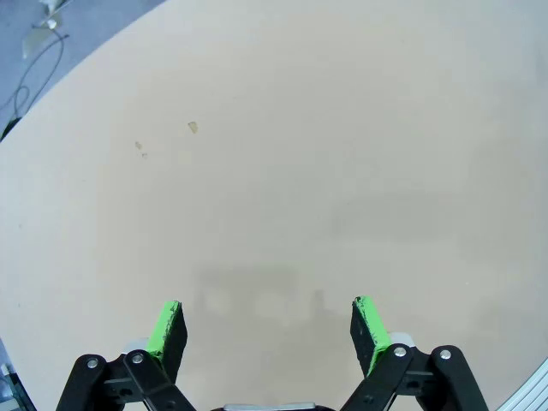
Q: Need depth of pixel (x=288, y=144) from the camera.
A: Roughly 25.9 centimetres from the viewpoint.
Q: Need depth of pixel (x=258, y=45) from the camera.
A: Roughly 27.2 centimetres from the viewpoint.
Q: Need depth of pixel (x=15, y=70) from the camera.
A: Roughly 113.2 centimetres from the viewpoint.
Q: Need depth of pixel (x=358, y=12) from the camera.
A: Roughly 27.3 centimetres from the viewpoint.
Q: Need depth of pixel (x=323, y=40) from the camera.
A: Roughly 27.0 centimetres from the viewpoint.
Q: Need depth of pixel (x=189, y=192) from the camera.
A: Roughly 25.9 centimetres from the viewpoint.
